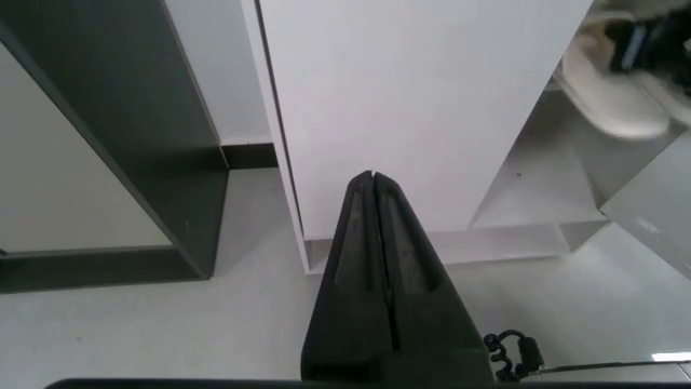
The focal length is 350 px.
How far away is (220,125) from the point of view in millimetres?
716

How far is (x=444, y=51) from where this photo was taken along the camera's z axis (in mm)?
308

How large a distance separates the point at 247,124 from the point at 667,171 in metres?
0.68

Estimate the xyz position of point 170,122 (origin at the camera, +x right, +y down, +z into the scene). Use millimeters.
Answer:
(-261, -115, 532)

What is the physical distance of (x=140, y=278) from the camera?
650 mm

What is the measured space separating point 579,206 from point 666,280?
0.927 feet

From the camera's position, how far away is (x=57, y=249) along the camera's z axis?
0.53 meters

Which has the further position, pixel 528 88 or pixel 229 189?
pixel 229 189

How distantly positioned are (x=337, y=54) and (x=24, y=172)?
0.37m

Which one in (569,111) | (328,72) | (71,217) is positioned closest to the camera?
(328,72)

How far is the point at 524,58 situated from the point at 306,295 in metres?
0.51

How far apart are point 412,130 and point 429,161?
59mm

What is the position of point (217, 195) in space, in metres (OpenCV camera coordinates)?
(-0.260, -0.008, 0.730)

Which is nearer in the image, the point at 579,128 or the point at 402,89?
the point at 402,89

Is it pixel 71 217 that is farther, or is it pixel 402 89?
pixel 71 217

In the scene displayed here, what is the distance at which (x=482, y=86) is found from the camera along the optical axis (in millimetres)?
342

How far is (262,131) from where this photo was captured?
2.414 ft

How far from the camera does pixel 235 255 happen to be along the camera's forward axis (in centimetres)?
69.5

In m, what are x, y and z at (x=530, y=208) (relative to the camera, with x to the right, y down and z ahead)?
(0.308, 0.015, 0.584)

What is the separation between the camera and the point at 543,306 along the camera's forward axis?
643 millimetres

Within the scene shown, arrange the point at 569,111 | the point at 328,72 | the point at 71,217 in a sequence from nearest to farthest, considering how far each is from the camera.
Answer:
the point at 328,72
the point at 71,217
the point at 569,111

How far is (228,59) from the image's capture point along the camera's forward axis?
23.60 inches

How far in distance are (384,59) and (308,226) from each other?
0.29 meters
